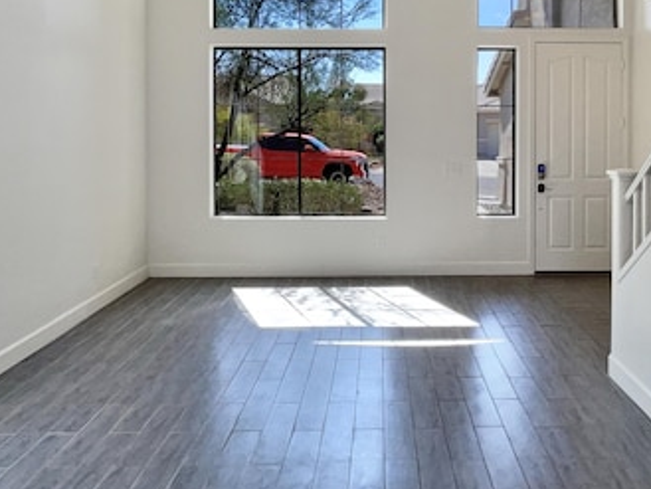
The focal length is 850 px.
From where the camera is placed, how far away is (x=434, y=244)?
27.5 feet

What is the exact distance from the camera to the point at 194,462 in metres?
3.53

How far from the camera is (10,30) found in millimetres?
5142

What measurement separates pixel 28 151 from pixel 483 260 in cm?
455

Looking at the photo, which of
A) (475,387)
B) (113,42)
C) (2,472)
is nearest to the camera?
(2,472)

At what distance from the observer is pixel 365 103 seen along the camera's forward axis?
8.41 meters

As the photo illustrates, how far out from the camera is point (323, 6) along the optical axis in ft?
27.5

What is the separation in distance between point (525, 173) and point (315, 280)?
2.33 m

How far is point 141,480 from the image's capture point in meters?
3.35

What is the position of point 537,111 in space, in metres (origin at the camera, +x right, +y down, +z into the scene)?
(2.10, -1.31, 8.32)

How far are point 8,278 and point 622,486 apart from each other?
361cm

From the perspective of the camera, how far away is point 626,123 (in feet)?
27.2

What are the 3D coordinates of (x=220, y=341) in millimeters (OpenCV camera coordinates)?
(-687, 644, 5736)

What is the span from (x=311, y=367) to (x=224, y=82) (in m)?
4.26

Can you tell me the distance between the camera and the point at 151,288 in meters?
7.86

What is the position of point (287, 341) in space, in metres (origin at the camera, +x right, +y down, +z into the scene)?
(-0.24, 0.64, 5.68)

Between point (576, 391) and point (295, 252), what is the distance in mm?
4416

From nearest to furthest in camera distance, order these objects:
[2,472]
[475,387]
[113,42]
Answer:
[2,472] < [475,387] < [113,42]

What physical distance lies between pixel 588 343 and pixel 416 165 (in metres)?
3.30

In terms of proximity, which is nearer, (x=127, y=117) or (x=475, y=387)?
(x=475, y=387)

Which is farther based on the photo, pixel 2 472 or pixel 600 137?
pixel 600 137

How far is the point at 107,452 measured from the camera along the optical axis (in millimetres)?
3682
